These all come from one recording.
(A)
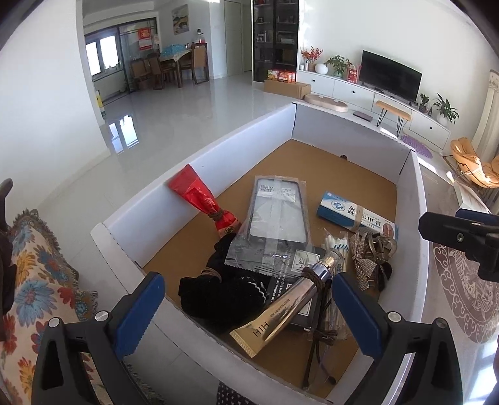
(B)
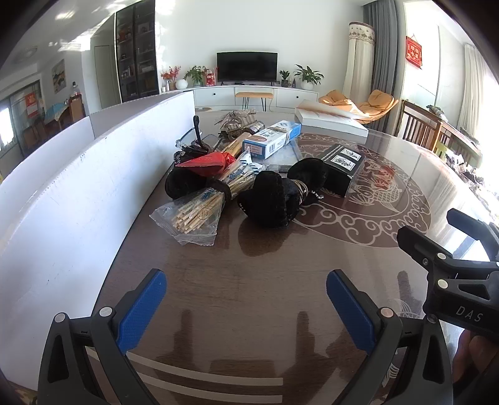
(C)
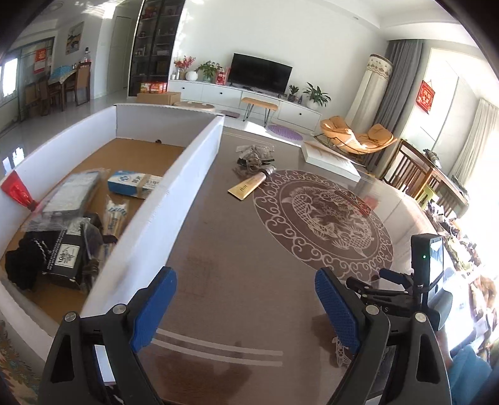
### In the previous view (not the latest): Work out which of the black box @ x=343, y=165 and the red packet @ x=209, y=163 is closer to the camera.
The red packet

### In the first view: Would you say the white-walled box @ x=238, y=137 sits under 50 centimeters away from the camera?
Yes

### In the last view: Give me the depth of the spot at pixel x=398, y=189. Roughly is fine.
196 centimeters

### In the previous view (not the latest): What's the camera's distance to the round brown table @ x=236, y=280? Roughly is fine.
15 centimeters

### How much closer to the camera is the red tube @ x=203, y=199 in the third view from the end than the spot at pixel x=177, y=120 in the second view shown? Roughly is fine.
9 centimeters

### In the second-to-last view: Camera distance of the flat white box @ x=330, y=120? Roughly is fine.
45 centimeters

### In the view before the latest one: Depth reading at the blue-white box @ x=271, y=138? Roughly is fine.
28 centimeters

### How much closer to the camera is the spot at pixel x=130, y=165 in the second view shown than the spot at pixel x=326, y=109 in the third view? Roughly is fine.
244 centimeters

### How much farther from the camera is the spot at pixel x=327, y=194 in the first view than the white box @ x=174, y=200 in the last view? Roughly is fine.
9 centimeters

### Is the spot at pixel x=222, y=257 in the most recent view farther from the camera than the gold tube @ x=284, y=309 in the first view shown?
Yes

